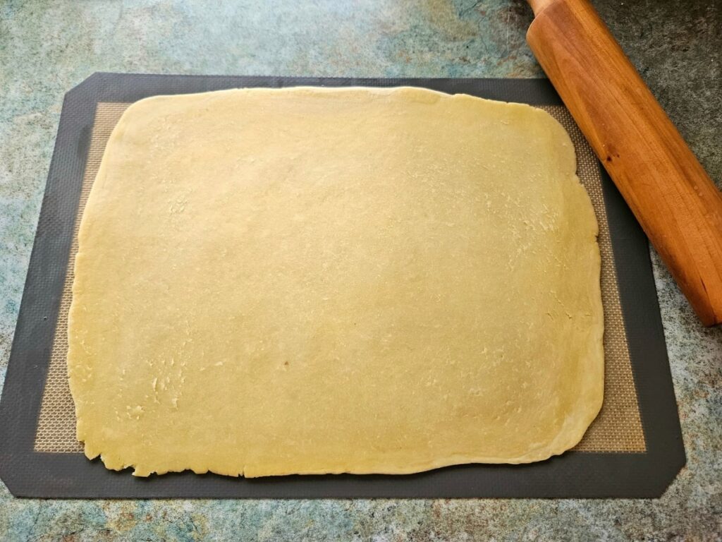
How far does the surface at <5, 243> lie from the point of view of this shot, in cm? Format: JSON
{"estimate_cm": 57.2}
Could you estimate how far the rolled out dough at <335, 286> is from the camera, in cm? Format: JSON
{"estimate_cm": 54.3}
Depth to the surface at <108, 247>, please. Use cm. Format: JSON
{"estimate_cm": 55.0}
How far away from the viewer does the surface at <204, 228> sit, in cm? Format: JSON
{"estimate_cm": 55.6}
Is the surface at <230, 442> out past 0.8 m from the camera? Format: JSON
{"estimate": false}
